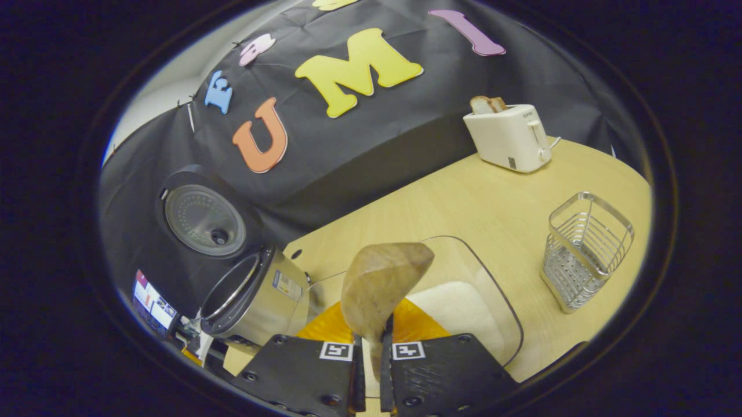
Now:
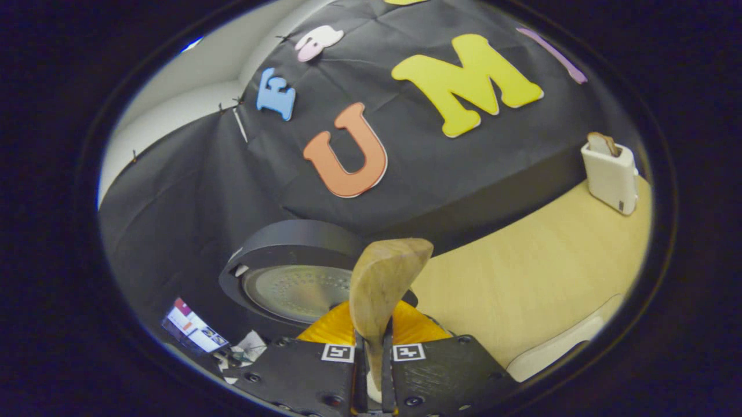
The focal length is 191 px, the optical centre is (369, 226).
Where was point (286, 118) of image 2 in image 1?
[224, 111]
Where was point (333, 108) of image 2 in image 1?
[255, 102]
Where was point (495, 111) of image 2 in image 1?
[370, 92]
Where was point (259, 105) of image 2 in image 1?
[207, 101]
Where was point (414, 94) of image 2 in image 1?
[309, 87]
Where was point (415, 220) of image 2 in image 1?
[310, 188]
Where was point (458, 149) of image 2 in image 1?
[339, 126]
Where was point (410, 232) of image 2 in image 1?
[310, 200]
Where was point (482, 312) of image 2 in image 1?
[339, 257]
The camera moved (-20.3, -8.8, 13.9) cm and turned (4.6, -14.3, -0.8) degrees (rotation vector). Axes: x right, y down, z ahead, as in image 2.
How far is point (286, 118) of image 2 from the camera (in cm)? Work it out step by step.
Same point in image 1: (224, 111)
Lens distortion: too large to triangulate
Depth by eye ≈ 63.6 cm
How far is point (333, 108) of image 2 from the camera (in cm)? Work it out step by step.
Same point in image 1: (255, 102)
Lens distortion: too large to triangulate
Depth by eye ≈ 54.8 cm
